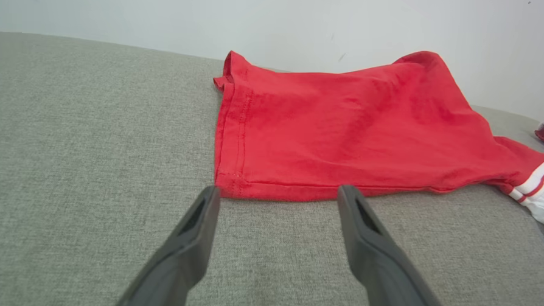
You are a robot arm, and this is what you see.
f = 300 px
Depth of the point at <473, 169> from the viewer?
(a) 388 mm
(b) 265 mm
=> b
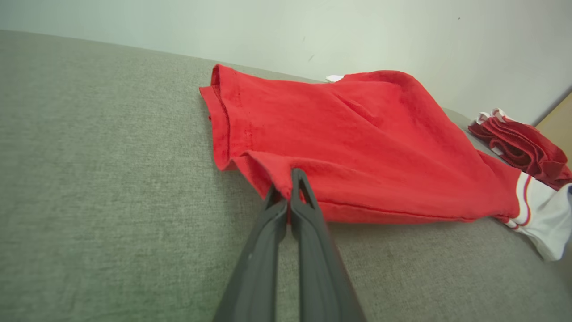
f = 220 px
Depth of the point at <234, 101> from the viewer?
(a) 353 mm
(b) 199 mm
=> b
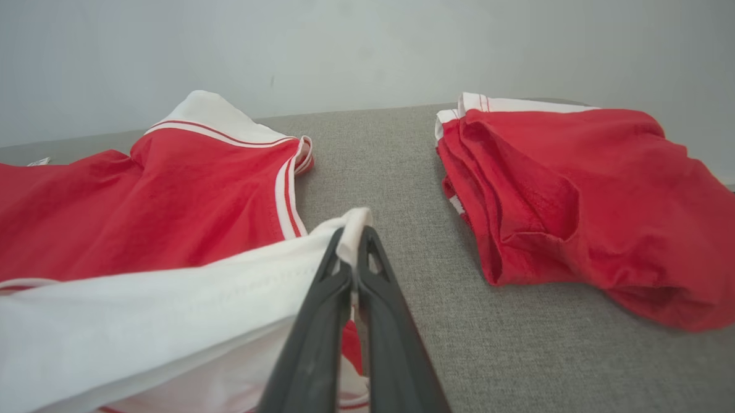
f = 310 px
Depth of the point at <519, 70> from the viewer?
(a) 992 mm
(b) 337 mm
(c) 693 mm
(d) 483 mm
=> d
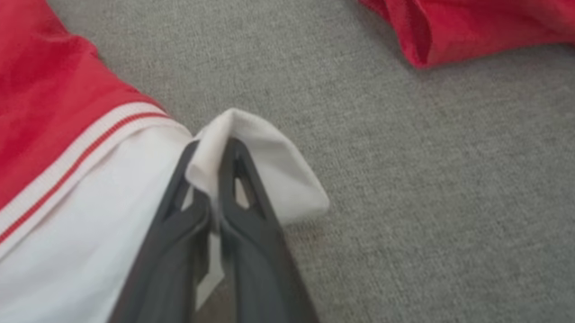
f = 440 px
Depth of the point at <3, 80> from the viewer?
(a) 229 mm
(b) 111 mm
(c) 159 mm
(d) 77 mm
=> c
